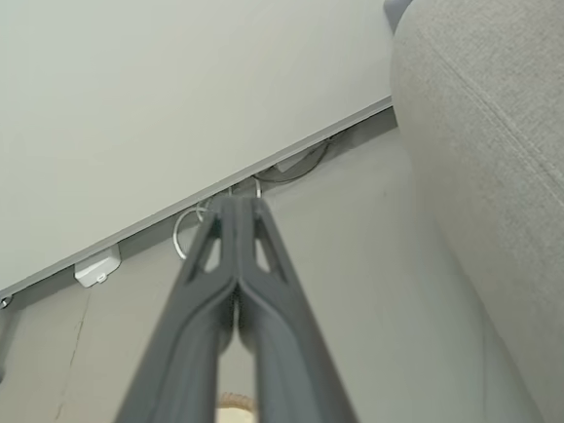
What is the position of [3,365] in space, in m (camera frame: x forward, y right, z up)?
(0.904, -0.548, -0.303)

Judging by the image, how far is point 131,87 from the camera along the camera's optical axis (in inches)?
28.38

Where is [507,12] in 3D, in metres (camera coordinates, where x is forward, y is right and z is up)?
(0.334, 0.155, 0.138)

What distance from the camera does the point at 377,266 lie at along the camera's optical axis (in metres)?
0.691

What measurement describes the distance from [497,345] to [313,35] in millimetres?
488

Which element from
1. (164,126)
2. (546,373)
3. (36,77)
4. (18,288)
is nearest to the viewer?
(546,373)

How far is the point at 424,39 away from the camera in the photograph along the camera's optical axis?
1.313 ft

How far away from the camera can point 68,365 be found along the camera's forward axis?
0.824 metres

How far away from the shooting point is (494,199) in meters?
0.293

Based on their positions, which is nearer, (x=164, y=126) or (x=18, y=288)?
(x=164, y=126)

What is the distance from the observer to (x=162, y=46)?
689mm

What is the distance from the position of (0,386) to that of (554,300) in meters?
0.951

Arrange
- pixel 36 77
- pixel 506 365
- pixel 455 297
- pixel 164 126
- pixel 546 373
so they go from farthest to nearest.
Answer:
pixel 164 126 > pixel 36 77 > pixel 455 297 > pixel 506 365 > pixel 546 373

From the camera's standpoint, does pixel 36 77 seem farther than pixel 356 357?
Yes

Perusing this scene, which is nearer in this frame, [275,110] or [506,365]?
[506,365]

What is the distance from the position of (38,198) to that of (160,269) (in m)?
0.256

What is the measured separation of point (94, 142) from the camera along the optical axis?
2.532ft

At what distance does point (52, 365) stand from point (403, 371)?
623mm

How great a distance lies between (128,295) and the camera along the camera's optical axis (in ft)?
2.903

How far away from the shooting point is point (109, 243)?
912mm

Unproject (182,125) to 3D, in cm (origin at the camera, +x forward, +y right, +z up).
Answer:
(77.9, -16.6, 14.4)

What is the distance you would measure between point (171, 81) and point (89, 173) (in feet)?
0.749

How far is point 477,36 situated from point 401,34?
4.77 inches
